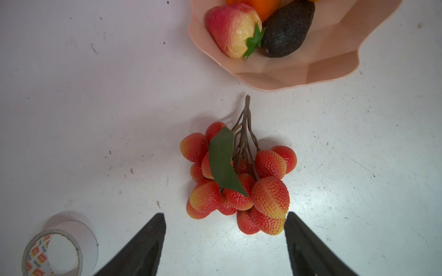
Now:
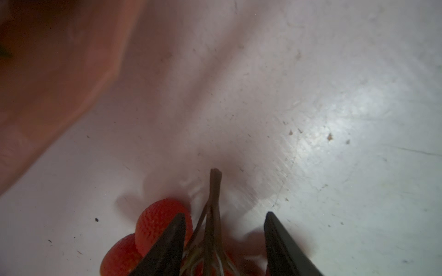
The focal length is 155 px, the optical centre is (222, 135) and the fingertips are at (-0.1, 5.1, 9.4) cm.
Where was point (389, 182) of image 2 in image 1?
[344, 170]
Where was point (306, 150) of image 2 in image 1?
[318, 146]
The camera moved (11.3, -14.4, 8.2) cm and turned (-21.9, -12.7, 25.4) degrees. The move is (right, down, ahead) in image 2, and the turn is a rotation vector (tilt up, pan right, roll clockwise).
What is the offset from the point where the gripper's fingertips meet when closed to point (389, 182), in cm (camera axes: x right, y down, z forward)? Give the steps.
Match in image 1: (344, 170)
Lens distortion: small
Without the rotation = (344, 170) rotated by (21.9, 12.7, -25.4) degrees = (413, 29)
Disparity in y = 29 - 182 = -153 px
Pixels from centre = 29 - 135 = -106 px
Depth = (focal length * move down - pixels from centre * move ahead) / disparity = (155 * (-14.4) - (-106) * 8.2) / (-153) = (-2232 - (-869.2)) / (-153) = -1362.8 / (-153) = 8.9 cm
Right of the camera ~ 9.7 cm
Down from the camera ~ 2.5 cm
Offset = (right, down, depth) - fingertips = (9.7, 2.5, 8.9) - (-0.1, 5.1, 9.4) = (9.8, -2.6, -0.5) cm
Between the fingers? no
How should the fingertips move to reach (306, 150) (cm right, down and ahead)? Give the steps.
Match in image 1: (318, 146)
Lens distortion: small
Without the rotation = (318, 146) rotated by (21.9, 12.7, -25.4) degrees = (368, 15)
Disparity in y = 15 - 150 = -135 px
Pixels from centre = 15 - 135 = -120 px
Depth = (focal length * move down - pixels from centre * move ahead) / disparity = (155 * (-14.4) - (-120) * 8.2) / (-135) = (-2232 - (-984)) / (-135) = -1248 / (-135) = 9.2 cm
Right of the camera = (x - centre x) * depth / focal length = (306 - 222) * 9.2 / 155 = 5.0 cm
Down from the camera = (y - centre y) * depth / focal length = (150 - 135) * 9.2 / 155 = 0.9 cm
Offset = (right, down, depth) - fingertips = (5.0, 0.9, 9.2) - (-0.1, 5.1, 9.4) = (5.1, -4.2, -0.2) cm
Between the fingers? no
